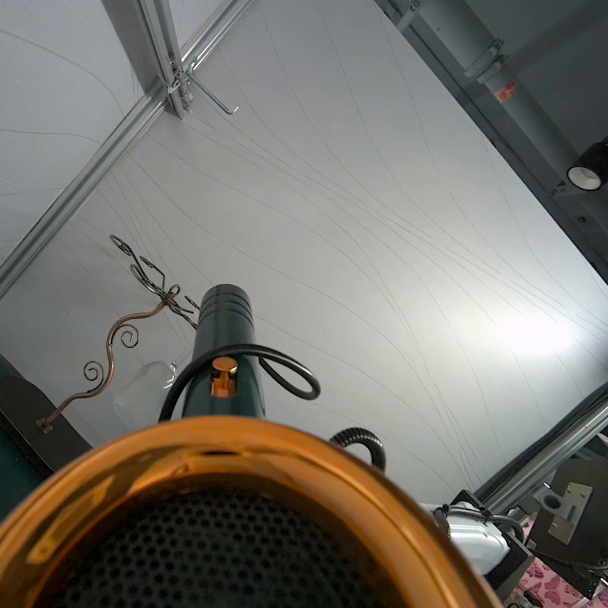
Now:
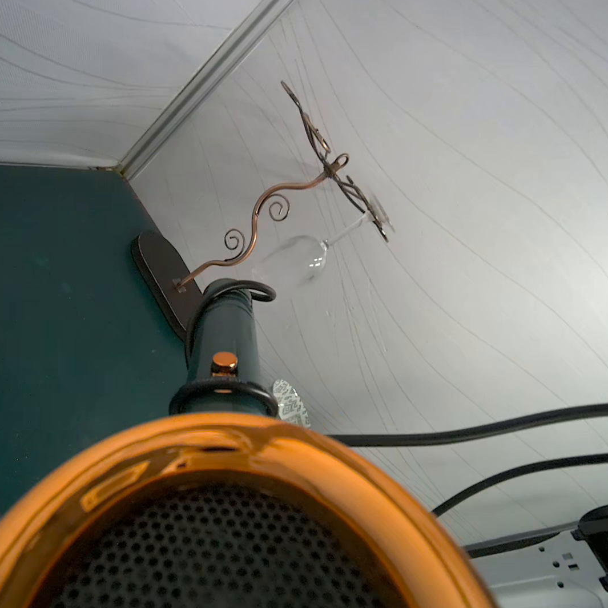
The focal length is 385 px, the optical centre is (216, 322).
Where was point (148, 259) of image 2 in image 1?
[4, 408]
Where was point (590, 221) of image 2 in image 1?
[366, 304]
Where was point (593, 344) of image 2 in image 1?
[395, 392]
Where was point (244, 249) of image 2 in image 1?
[103, 379]
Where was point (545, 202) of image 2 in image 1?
[334, 295]
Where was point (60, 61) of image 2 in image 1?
out of view
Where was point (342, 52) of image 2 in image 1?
[162, 200]
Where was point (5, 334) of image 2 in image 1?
out of view
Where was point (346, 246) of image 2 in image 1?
hidden
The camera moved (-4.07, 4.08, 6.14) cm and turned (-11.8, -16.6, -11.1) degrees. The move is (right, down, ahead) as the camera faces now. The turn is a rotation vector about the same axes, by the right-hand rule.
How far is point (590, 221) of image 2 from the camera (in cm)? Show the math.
Same point in image 1: (366, 304)
Lens distortion: small, but non-square pixels can throw off triangulation
Depth ≈ 57.7 cm
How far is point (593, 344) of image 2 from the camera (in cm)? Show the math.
Same point in image 1: (395, 392)
Lens distortion: small
Without the rotation = (395, 392) rotated by (11.8, 16.6, 11.1) degrees = (535, 368)
Shift in x = 535 − 593 = -58 px
Pixels from centre = 535 − 216 = 319 px
Depth = (focal length × move right − pixels from centre × move ahead) ÷ shift = (385 × (-4.07) − 319 × 6.14) ÷ (-58) = (-1566.95 − 1958.66) ÷ (-58) = -3525.61 ÷ (-58) = 60.8 cm
